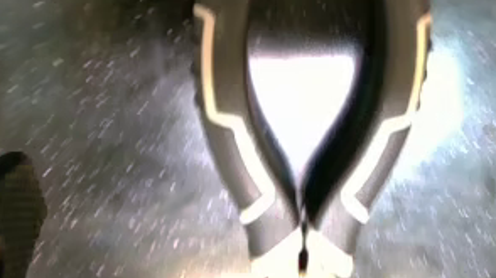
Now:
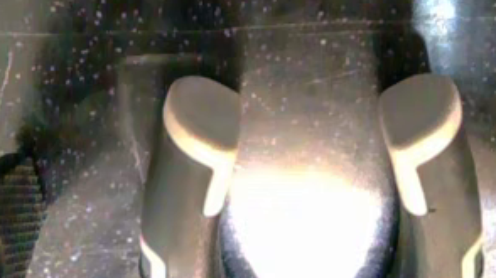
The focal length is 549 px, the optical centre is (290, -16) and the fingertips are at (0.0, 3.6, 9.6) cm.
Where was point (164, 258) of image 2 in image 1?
[214, 15]
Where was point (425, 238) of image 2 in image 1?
[393, 4]
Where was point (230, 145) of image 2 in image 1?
out of view
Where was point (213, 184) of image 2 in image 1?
out of view
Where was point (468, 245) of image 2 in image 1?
[421, 14]
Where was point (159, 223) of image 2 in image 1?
out of view
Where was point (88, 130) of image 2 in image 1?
out of view
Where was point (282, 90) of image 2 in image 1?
out of view
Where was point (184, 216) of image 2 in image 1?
out of view
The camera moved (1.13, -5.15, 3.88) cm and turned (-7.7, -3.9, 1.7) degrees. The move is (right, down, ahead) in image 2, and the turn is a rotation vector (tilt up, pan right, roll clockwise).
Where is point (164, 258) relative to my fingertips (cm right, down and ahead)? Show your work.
Match in image 1: (214, 15)
Lens distortion: small
With the camera's turn undone = (214, 15) rotated by (7.7, 3.9, -1.7) degrees = (252, -57)
Disparity in y = -57 - 258 = -315 px
Pixels from centre = -57 - (-16) = -41 px
Depth = (focal length * move down - pixels from centre * move ahead) / disparity = (549 * (-5.15) - (-41) * 3.88) / (-315) = (-2827.35 - (-159.08)) / (-315) = -2668.27 / (-315) = 8.5 cm
Right of the camera = (x - centre x) * depth / focal length = (164 - 290) * 8.5 / 549 = -2.0 cm
Down from the camera = (y - centre y) * depth / focal length = (258 - (-16)) * 8.5 / 549 = 4.2 cm
Offset = (right, down, depth) - fingertips = (-2.0, 4.2, 8.5) - (0.0, 3.6, 9.6) = (-2.0, 0.6, -1.1) cm
Between the fingers? yes
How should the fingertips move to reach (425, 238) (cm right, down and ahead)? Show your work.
Match in image 1: (393, 4)
Lens distortion: small
With the camera's turn undone = (393, 4) rotated by (7.7, 3.9, -1.7) degrees = (432, -74)
Disparity in y = -74 - 238 = -312 px
Pixels from centre = -74 - (-16) = -58 px
Depth = (focal length * move down - pixels from centre * move ahead) / disparity = (549 * (-5.15) - (-58) * 3.88) / (-312) = (-2827.35 - (-225.04)) / (-312) = -2602.31 / (-312) = 8.3 cm
Right of the camera = (x - centre x) * depth / focal length = (425 - 290) * 8.3 / 549 = 2.0 cm
Down from the camera = (y - centre y) * depth / focal length = (238 - (-16)) * 8.3 / 549 = 3.8 cm
Offset = (right, down, depth) - fingertips = (2.0, 3.8, 8.3) - (0.0, 3.6, 9.6) = (2.0, 0.2, -1.3) cm
Between the fingers? maybe
